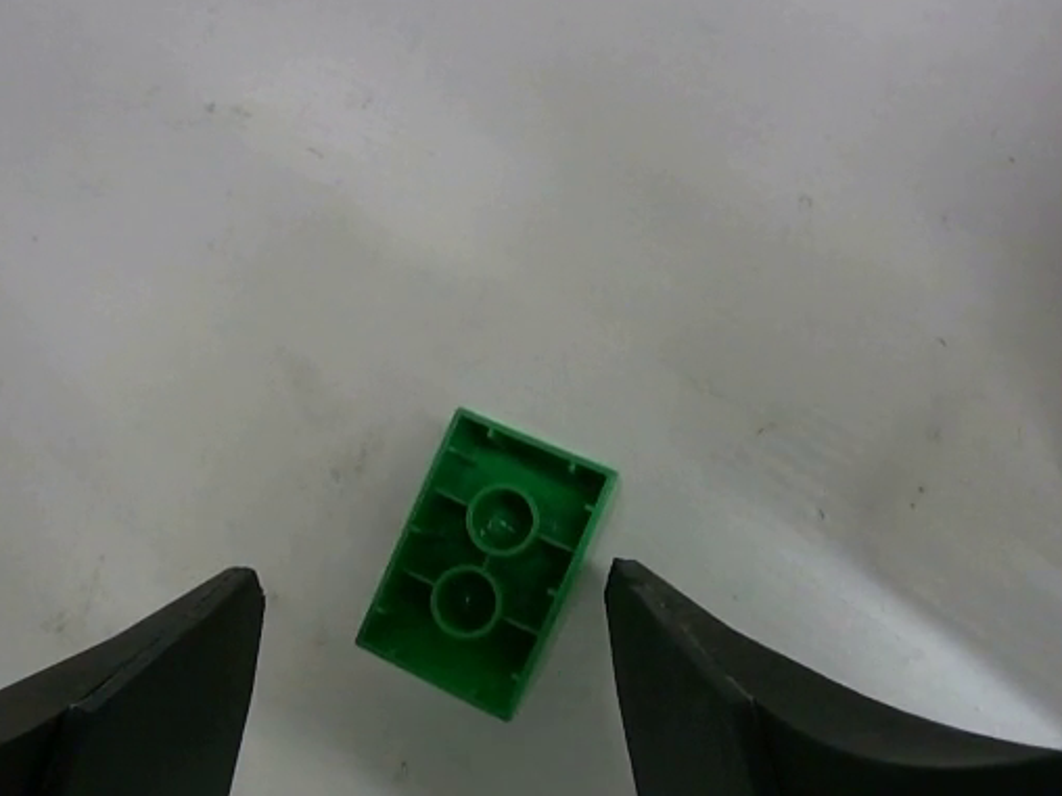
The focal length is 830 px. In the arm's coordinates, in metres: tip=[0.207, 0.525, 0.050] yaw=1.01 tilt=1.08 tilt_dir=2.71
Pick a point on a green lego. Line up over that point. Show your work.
Green lego: at (488, 554)
Where the gripper would land: (433, 582)
Offset right in the image: about 0.010 m
Offset up in the image: about 0.005 m
Image right, in the arm's axes = (cos(yaw), sin(yaw)) = (cos(1.01), sin(1.01)) = (0.532, 0.847)
Image up, in the arm's axes = (-sin(yaw), cos(yaw)) = (-0.847, 0.532)
Move = offset right * image right + offset up * image up = 0.010 * (0.532, 0.847) + 0.005 * (-0.847, 0.532) = (0.001, 0.011) m
Goal = tip + move = (0.207, 0.525) + (0.001, 0.011) = (0.208, 0.536) m
Length of the move = sqrt(0.001^2 + 0.011^2) = 0.011 m
Lined up before moving (within 0.02 m)? 0.011 < 0.02, so yes
